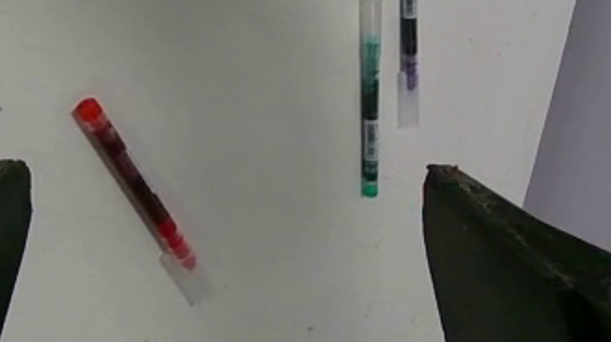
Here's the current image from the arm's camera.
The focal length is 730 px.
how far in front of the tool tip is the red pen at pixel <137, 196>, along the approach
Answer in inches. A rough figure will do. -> 4 inches
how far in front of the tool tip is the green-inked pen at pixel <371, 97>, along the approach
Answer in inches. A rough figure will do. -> 9 inches
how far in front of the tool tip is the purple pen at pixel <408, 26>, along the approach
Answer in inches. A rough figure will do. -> 11 inches
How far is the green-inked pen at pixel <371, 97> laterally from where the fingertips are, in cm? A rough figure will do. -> right: 8 centimeters
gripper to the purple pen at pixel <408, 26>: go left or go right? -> right
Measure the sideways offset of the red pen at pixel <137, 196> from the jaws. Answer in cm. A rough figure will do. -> left: 5 centimeters
